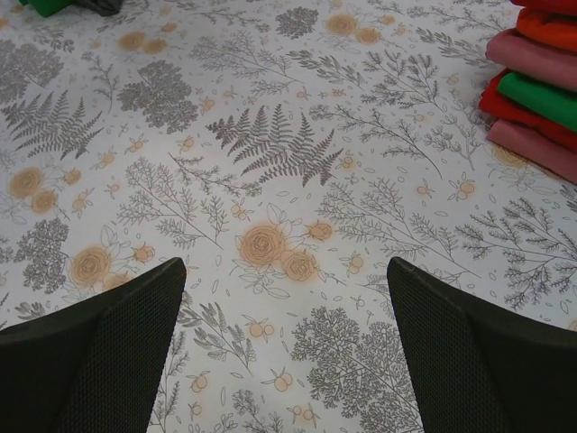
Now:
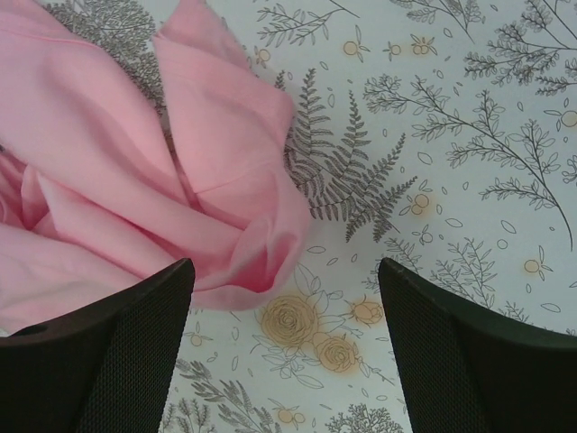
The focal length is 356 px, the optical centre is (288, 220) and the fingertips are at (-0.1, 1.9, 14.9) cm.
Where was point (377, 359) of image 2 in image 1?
[331, 266]
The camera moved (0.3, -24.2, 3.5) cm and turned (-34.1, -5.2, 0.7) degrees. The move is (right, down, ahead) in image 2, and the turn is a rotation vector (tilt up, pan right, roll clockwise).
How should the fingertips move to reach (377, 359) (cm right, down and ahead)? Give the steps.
Match in image 1: (331, 266)
Lens distortion: small
Corrected for the turn = (331, 266) rotated by (34.1, 5.2, -0.7) degrees = (371, 38)
Shift in y = 38 - 359 = -321 px
Pixels from centre = 38 - 220 = -182 px
Depth = (focal length · move down - pixels from centre · move ahead) / shift = (356 · (-24.2) - (-182) · 3.5) / (-321) = (-8615.2 - (-637)) / (-321) = -7978.2 / (-321) = 24.9 cm
Right of the camera = (x - centre x) · depth / focal length = (377 - 288) · 24.9 / 356 = 6.2 cm
Down from the camera = (y - centre y) · depth / focal length = (359 - 220) · 24.9 / 356 = 9.7 cm
From the fingertips = (right, down, depth) - fingertips = (6.2, 9.7, 24.9) - (-0.1, 1.9, 14.9) = (6.3, 7.8, 10.0) cm
Would closing now pinch that exact spot? no
